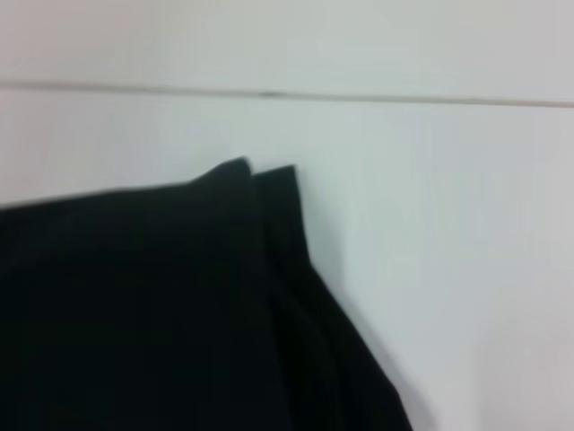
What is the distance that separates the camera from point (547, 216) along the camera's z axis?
0.283 meters

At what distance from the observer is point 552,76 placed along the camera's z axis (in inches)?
12.43

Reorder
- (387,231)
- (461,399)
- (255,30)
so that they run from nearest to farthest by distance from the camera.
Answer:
(461,399), (387,231), (255,30)

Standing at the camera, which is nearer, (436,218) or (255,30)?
(436,218)

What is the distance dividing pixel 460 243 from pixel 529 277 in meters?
0.036

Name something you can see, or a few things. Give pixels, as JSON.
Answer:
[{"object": "shirt", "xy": [178, 297]}]

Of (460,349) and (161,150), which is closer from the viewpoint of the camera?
(460,349)

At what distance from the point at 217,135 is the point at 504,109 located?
0.163 m

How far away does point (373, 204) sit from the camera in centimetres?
29.1

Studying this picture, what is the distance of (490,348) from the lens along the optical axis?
258 mm

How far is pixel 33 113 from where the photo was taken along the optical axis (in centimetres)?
32.6

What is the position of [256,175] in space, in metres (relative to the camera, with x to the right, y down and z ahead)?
(-0.019, -0.023, 0.298)

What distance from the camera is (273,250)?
0.921 ft

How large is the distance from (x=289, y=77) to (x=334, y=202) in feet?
0.280

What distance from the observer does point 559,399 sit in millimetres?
248

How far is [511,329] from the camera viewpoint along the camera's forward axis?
0.262m

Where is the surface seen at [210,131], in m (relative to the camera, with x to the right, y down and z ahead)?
(-0.047, -0.050, 0.314)

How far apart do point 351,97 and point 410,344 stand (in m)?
0.143
